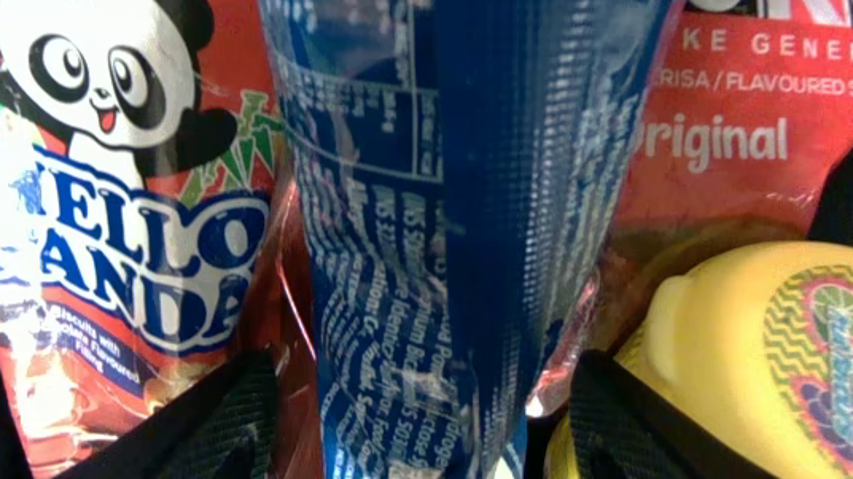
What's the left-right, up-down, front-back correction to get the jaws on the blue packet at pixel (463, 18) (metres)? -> Right 0.005 m, up 0.066 m, back 0.024 m
